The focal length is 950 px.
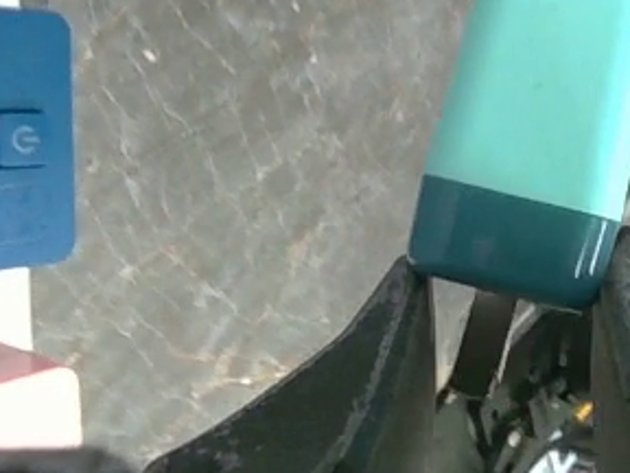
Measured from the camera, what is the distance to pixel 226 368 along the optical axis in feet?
1.32

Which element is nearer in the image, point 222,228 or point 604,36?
point 604,36

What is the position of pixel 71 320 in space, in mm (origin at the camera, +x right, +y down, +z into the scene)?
(-80, 28, 351)

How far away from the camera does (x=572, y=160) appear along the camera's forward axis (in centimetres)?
12.1

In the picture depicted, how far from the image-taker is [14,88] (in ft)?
0.75

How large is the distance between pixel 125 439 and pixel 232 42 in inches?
6.03

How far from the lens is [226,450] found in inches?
3.19

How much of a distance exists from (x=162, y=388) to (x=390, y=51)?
18.0 cm

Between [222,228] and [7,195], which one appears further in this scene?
[222,228]

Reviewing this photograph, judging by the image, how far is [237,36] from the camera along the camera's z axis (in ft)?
1.25

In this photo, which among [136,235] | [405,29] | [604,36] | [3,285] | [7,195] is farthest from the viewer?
[405,29]

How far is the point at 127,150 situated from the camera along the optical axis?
1.169 ft

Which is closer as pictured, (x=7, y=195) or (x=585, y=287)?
(x=585, y=287)

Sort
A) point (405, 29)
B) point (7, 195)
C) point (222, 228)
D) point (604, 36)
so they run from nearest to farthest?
1. point (604, 36)
2. point (7, 195)
3. point (222, 228)
4. point (405, 29)

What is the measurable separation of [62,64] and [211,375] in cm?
18.8

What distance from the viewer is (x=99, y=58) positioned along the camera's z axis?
1.128ft

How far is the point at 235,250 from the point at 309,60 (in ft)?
0.28

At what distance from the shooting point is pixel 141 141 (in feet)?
1.18

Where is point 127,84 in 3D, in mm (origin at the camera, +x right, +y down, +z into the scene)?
(-63, -54, 352)

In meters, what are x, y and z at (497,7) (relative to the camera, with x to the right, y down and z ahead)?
(0.025, -0.031, 0.126)

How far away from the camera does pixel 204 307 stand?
1.279 ft

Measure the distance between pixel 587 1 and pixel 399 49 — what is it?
331mm

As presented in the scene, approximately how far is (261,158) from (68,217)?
0.539 feet
